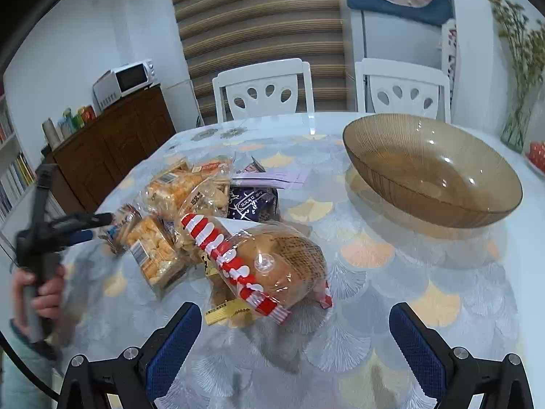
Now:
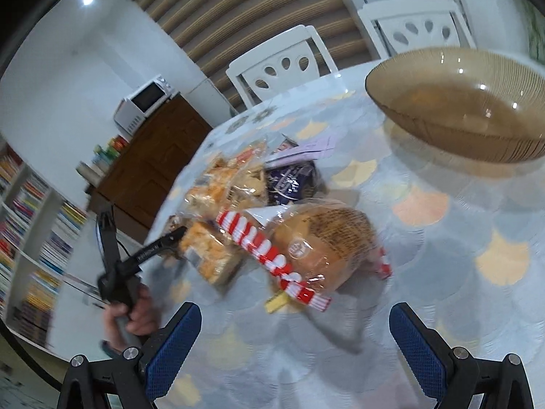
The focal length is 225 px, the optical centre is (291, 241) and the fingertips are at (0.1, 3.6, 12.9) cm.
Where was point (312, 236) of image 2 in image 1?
[277, 255]
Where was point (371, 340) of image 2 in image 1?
[309, 363]
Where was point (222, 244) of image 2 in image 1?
[170, 246]
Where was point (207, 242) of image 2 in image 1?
[156, 240]
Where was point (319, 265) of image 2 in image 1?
[282, 281]
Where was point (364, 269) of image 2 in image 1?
[309, 297]
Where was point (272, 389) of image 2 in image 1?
[204, 401]
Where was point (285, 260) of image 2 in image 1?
[249, 272]
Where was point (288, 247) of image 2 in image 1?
[254, 260]
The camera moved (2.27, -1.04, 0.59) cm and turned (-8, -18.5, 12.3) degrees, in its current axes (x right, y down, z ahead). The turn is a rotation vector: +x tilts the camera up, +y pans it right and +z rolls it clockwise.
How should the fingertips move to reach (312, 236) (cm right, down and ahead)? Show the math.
Same point in image 1: (277, 255)
Lens distortion: small
Without the rotation = (277, 255) rotated by (8, 18.5, -12.3) degrees = (351, 218)
Parallax in x = 351 − 312 = 39 px
Pixels from centre = 351 − 291 = 60 px
Depth = (focal length × move right − pixels from centre × move ahead) ÷ parallax = (225 × 2.27 − 60 × 0.59) ÷ 39 = (510.75 − 35.4) ÷ 39 = 475.35 ÷ 39 = 12.2 cm
Right of the camera = (x − centre x) × depth ÷ focal length = (312 − 291) × 12.2 ÷ 225 = 1.1 cm
Down from the camera = (y − centre y) × depth ÷ focal length = (236 − 241) × 12.2 ÷ 225 = -0.3 cm
Offset = (right, down, depth) − fingertips = (1.1, -0.3, 12.2) − (0.1, 3.6, 12.9) = (1.0, -3.9, -0.7) cm
Between the fingers? no
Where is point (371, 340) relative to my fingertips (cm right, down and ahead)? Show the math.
Same point in image 1: (309, 363)
Lens distortion: too large to triangulate
Depth by eye ≈ 14.7 cm
Right of the camera ≈ 5.9 cm
Down from the camera ≈ 7.4 cm
Offset = (right, down, depth) − fingertips = (5.9, 7.4, 14.7) − (0.1, 3.6, 12.9) = (5.8, 3.8, 1.8) cm
Between the fingers? no
